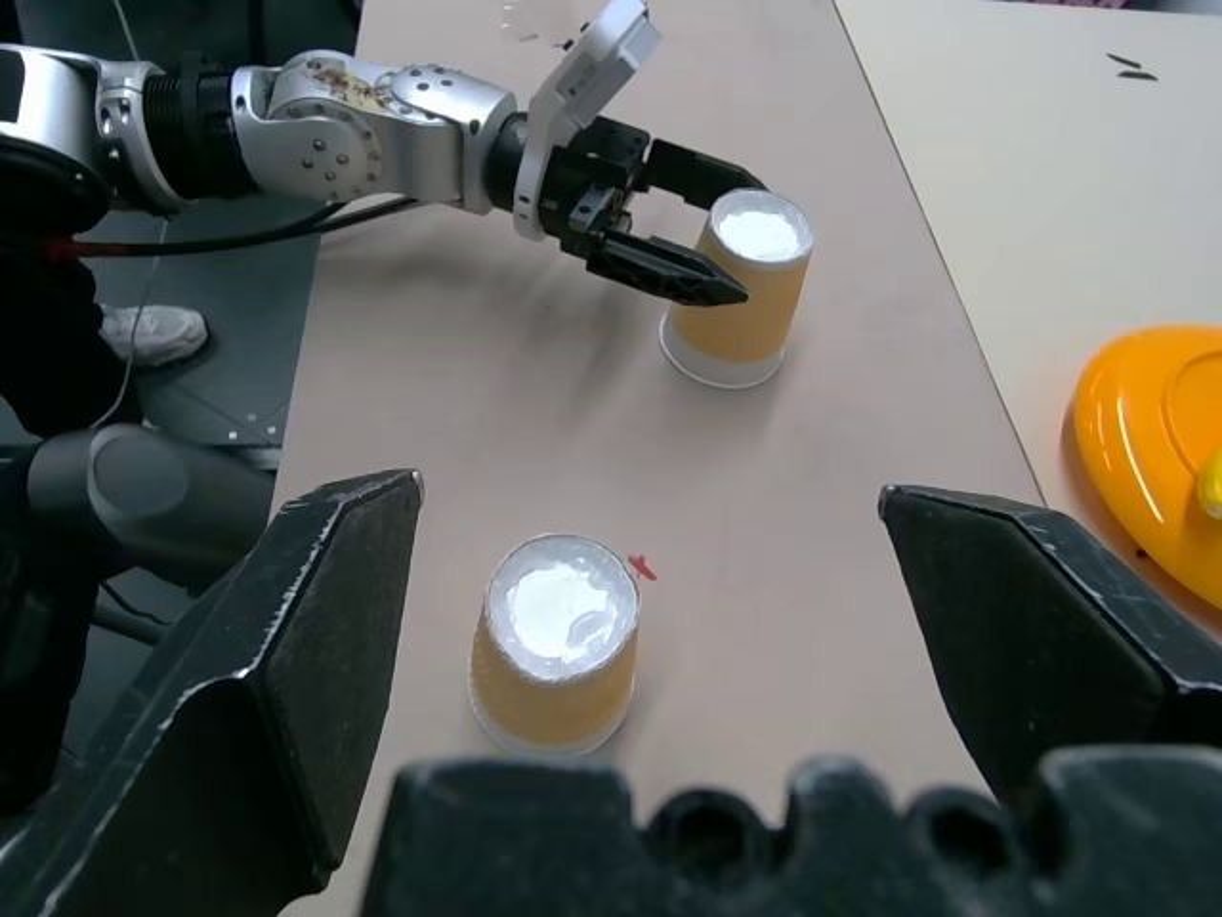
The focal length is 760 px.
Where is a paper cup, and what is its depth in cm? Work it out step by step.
Location: (757, 234)
Edges: (703, 383), (784, 199)
Size in the image = √((784 − 703)² + (383 − 199)²) = 201 px
Physical size ≈ 10.1 cm
Depth = focal length × physical size / size in the image = 760 × 10.1 / 201 = 38.2 cm
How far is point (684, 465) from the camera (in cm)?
38.4
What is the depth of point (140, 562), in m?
0.468
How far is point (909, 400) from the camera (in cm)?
42.4
